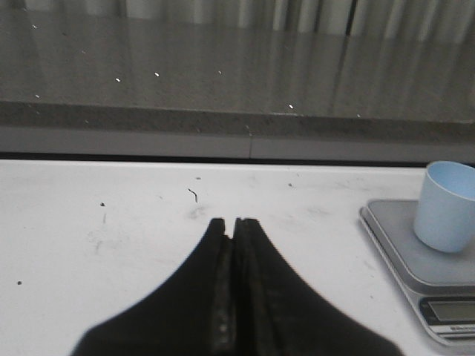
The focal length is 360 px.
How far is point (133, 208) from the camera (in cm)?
49.7
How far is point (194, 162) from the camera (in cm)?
61.5
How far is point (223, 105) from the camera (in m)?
0.590
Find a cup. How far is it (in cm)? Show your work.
Location: (444, 205)
Opposite edges: (443, 161), (443, 252)
Apparent size = 252 - 161 = 91 px
Physical size ~ 10.4 cm
Distance from the camera = focal length * physical size / apparent size = 360 * 10.4 / 91 = 41.1 cm
